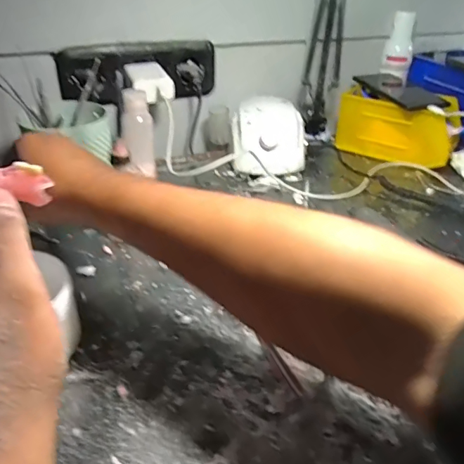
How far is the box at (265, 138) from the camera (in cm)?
65.6
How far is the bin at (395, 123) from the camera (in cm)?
70.0
